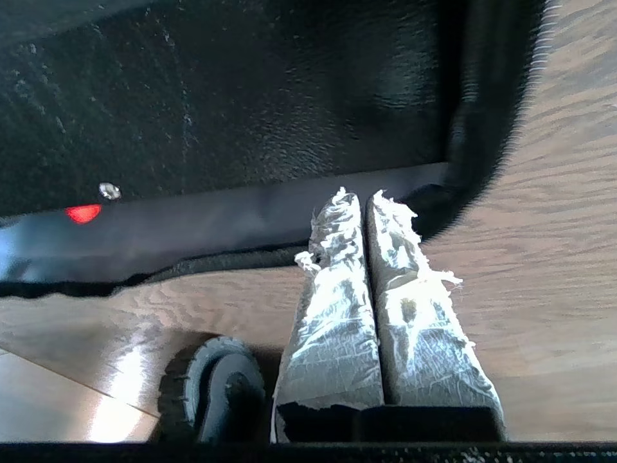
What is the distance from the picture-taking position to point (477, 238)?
0.369 m

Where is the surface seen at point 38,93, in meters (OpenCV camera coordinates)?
(-0.196, -0.100, 0.309)

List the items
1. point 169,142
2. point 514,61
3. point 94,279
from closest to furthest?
point 514,61 → point 169,142 → point 94,279

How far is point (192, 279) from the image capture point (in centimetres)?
46.6

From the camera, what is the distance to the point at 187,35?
0.264m

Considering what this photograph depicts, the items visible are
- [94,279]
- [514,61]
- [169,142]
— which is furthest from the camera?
[94,279]

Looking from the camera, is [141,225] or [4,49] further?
[141,225]

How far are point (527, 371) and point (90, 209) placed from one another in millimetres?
569

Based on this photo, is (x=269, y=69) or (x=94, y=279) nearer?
(x=269, y=69)

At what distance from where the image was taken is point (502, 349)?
1.690 feet

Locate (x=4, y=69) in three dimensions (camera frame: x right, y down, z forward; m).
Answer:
(-0.212, -0.113, 0.297)

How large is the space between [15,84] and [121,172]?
0.303 ft

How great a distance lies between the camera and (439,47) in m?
0.251

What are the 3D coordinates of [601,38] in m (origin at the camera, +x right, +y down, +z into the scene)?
(0.171, -0.113, 0.234)

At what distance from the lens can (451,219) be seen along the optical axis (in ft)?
1.165

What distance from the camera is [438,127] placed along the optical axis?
0.291m

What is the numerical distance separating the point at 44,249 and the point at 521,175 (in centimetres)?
47.2

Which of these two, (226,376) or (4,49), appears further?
(226,376)

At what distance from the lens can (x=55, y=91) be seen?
0.306 metres

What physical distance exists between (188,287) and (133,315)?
118 mm

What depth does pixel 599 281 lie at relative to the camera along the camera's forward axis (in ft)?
1.301

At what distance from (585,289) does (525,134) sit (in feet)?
0.715

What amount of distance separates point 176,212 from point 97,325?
0.287 metres
